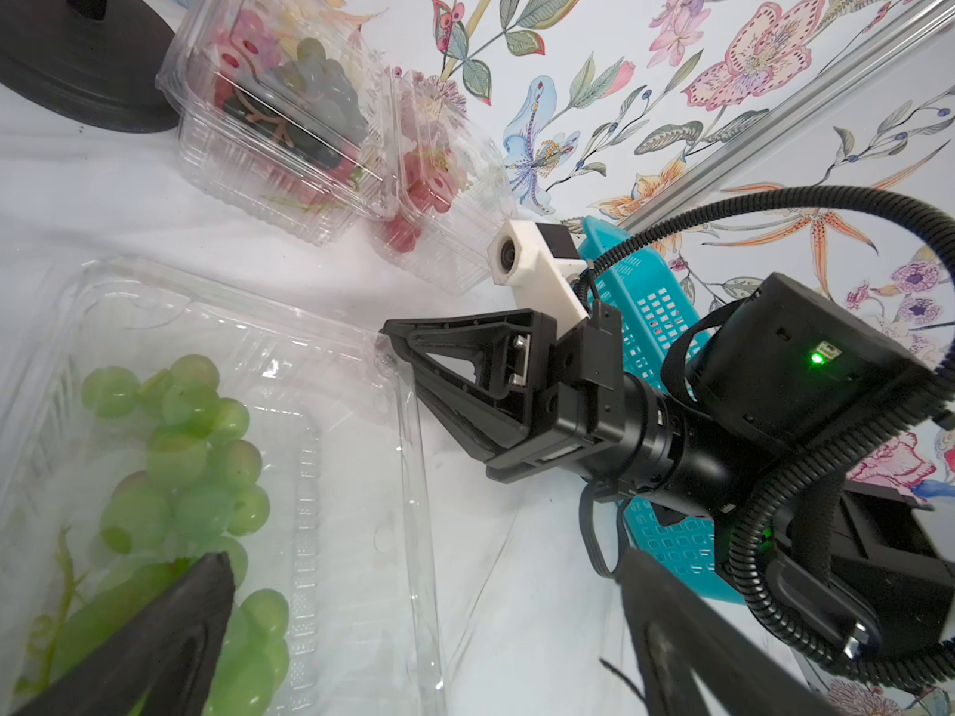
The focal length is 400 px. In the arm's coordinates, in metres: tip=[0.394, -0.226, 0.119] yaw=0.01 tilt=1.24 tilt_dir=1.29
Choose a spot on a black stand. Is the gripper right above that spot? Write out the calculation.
Black stand: pixel (76, 53)
Where the gripper would land: (256, 620)
Gap right in the image ≈ -0.158 m
Gap up in the image ≈ 0.219 m
Image right, in the arm's axes = (cos(yaw), sin(yaw)) = (cos(0.01), sin(0.01)) = (1.000, 0.010)
Image up, in the arm's axes = (-sin(yaw), cos(yaw)) = (-0.010, 1.000)
Move = gap right × image right + gap up × image up = -0.158 × (1.000, 0.010) + 0.219 × (-0.010, 1.000) = (-0.160, 0.217) m
Target = tip + move = (0.394, -0.226) + (-0.160, 0.217) = (0.234, -0.009) m
Distance to move = √((-0.160)² + 0.217²) = 0.270 m
Lined up (within 0.02 m)? 0.270 ≥ 0.02, so no
